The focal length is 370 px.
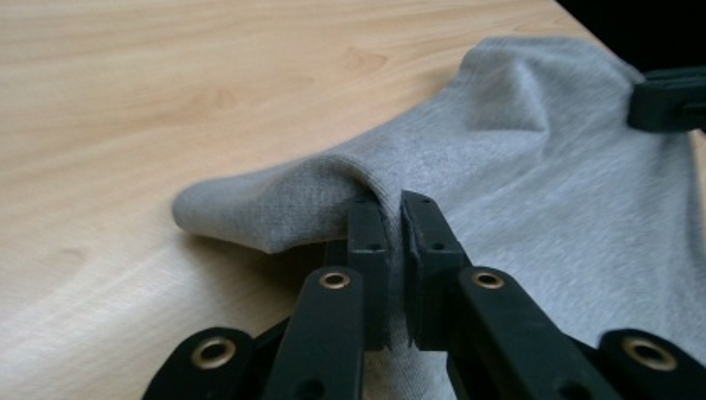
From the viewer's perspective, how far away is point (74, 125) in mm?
171

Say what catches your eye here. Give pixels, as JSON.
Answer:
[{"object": "grey fabric", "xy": [499, 167]}]

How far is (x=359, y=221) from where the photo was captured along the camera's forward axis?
0.299 feet

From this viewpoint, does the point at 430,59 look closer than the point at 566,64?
No

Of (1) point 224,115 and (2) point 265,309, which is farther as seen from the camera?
(1) point 224,115

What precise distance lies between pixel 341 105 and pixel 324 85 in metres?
0.019

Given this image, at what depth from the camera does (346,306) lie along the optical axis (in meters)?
0.064

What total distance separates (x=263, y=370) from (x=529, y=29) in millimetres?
414

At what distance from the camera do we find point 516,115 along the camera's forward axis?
0.656ft

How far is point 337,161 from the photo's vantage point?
103 millimetres

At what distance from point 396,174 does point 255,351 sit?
0.070 metres

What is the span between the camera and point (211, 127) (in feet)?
0.635

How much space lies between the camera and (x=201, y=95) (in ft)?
0.664

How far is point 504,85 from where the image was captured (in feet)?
0.672

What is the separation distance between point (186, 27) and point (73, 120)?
9.2cm

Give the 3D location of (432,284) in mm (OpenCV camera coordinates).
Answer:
(17, 18, 78)

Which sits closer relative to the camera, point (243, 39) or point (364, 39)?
point (243, 39)

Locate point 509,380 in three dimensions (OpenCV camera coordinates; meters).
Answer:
(0.022, 0.025, 0.051)
